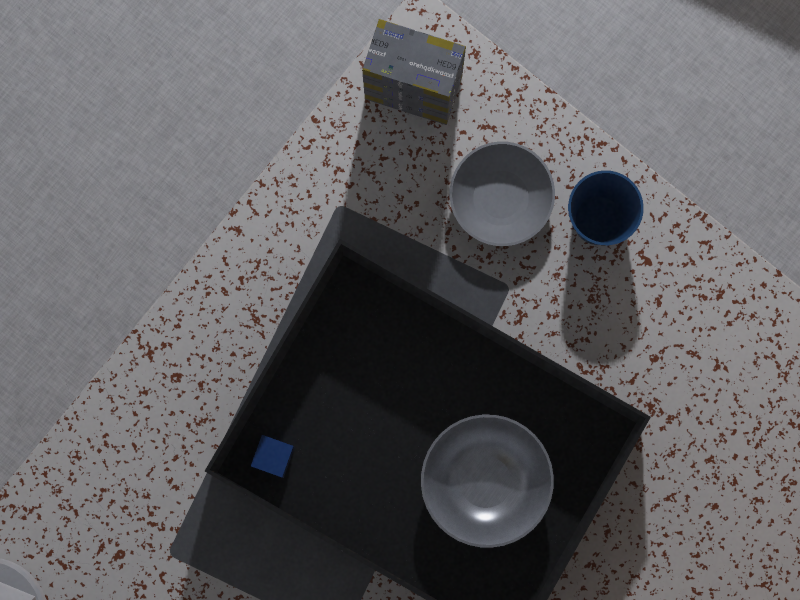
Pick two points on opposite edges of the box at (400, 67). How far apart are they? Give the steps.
Physical span ≈ 10.9 cm
Edges: (366, 57), (458, 86)
Span in pixels = √((458 - 366)² + (86 - 57)²) = 96 px
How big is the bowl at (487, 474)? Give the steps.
Physical span ≈ 14.9 cm
Edges: (487, 415), (487, 546)
Span in pixels = 546 - 415 = 131 px
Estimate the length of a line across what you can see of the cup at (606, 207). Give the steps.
Physical span ≈ 8.9 cm
Edges: (568, 207), (643, 207)
Span in pixels = 643 - 568 = 75 px
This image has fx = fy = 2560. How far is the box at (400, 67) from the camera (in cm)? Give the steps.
Depth = focal length × physical span / span in pixels = 2560 × 10.9 / 96 = 290.7 cm
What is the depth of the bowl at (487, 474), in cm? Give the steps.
Depth = focal length × physical span / span in pixels = 2560 × 14.9 / 131 = 291.2 cm
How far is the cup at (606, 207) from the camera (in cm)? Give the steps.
Depth = focal length × physical span / span in pixels = 2560 × 8.9 / 75 = 303.8 cm
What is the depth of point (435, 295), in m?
2.855
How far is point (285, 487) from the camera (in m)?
2.952
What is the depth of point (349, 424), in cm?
295.9
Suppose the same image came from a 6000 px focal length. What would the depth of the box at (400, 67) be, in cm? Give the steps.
Depth = focal length × physical span / span in pixels = 6000 × 10.9 / 96 = 681.2 cm
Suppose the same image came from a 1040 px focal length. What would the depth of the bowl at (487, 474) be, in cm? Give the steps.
Depth = focal length × physical span / span in pixels = 1040 × 14.9 / 131 = 118.3 cm
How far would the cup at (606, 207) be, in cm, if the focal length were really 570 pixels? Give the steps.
Depth = focal length × physical span / span in pixels = 570 × 8.9 / 75 = 67.6 cm
